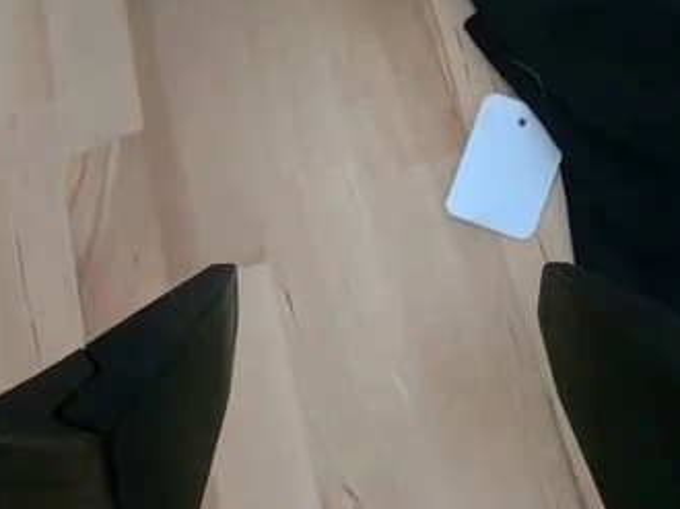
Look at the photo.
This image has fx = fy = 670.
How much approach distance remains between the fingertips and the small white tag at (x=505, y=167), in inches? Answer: 5.9 inches more.
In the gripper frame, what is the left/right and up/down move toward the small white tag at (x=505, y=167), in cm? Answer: Move the gripper 5.5 centimetres right and 3.3 centimetres down.
